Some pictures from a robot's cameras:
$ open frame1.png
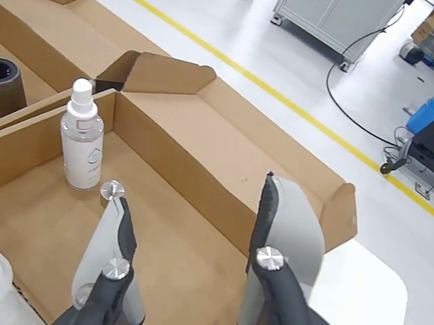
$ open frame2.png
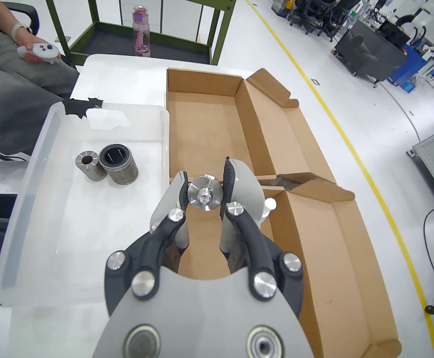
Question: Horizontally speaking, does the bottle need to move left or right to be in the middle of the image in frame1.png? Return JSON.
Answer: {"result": "right"}

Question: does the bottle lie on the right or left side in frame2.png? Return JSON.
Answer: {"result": "left"}

